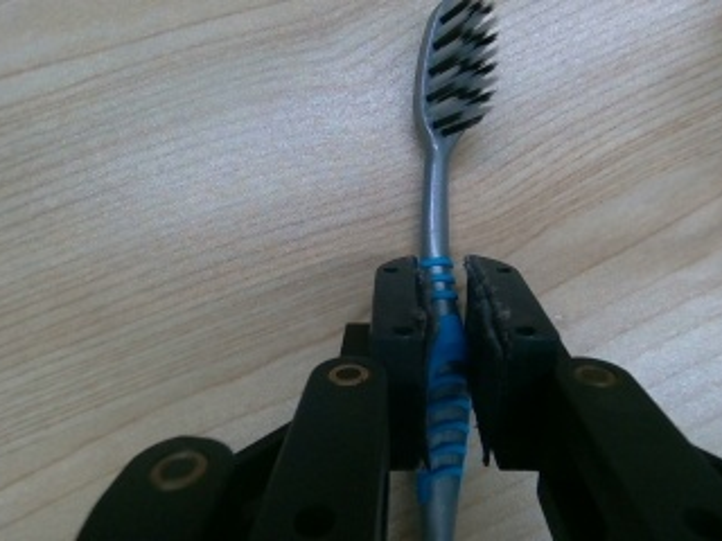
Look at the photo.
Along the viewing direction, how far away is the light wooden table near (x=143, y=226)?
About 11.7 centimetres.
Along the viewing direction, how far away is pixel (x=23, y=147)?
About 12.0 centimetres.
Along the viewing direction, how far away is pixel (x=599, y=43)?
About 11.0 centimetres.
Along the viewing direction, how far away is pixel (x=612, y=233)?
About 10.8 centimetres.
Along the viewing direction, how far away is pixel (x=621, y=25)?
About 11.0 centimetres.
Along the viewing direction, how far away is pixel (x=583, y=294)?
About 10.8 centimetres.
